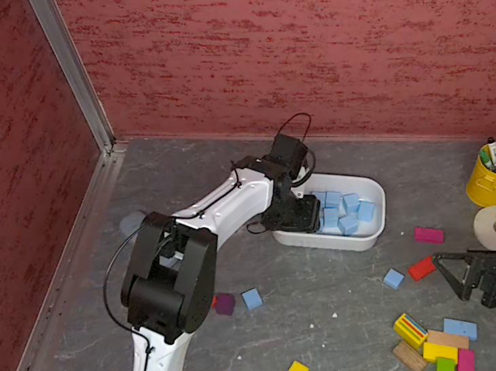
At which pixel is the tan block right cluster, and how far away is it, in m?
(447, 340), 0.903 m
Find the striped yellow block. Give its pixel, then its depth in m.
(405, 325), 0.902 m
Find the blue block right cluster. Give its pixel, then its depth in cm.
(452, 327), 92.3 cm
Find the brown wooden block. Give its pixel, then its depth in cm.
(405, 352), 88.4 cm
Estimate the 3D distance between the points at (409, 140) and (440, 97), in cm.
13.9
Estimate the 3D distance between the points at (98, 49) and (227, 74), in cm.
28.1
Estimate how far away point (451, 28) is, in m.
1.010
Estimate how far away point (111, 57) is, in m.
1.085
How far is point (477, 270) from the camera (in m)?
0.642
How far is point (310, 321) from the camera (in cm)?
93.4
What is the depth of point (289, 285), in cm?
98.1
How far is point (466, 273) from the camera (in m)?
0.659
